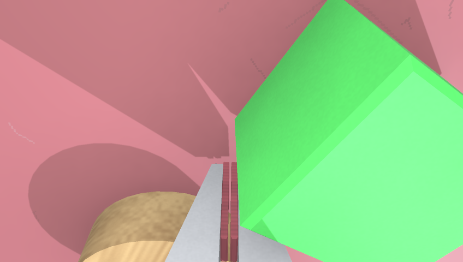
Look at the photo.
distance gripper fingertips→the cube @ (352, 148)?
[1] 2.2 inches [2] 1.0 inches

[1]

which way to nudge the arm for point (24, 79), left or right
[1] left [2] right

[1]

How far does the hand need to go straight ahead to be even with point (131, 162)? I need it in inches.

0.2 inches

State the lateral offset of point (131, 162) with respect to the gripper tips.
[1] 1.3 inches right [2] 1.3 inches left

[2]

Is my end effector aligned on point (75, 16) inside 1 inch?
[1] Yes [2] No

[2]

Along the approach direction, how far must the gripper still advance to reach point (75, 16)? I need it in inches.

0.3 inches

